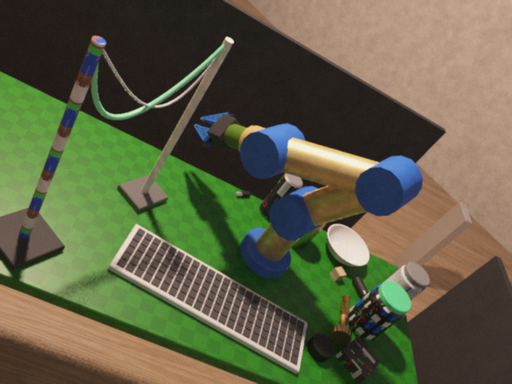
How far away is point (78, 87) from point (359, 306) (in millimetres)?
808

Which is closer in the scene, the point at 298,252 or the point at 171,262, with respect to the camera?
the point at 171,262

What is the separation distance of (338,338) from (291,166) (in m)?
0.418

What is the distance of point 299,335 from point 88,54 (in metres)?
0.718

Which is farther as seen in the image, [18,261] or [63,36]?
[63,36]

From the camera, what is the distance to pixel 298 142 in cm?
102.7

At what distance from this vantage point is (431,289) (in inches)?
116.64

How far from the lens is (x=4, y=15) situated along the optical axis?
1.498 metres

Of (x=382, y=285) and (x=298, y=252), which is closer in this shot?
(x=382, y=285)

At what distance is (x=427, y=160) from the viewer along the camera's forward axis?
13.028 ft

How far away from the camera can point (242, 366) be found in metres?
1.004

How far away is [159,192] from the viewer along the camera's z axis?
1.187 metres

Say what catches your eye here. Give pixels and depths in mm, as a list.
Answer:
- keyboard (211, 297): 1057 mm
- bolt (341, 330): 1145 mm

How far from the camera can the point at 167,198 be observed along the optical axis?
3.905 feet

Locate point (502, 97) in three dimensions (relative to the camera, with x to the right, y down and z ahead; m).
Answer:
(1.686, -0.650, 3.555)

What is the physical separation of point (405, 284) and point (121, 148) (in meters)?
0.761

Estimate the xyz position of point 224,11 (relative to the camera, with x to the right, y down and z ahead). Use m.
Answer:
(-0.087, -0.499, 1.435)

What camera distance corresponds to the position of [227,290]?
43.08 inches
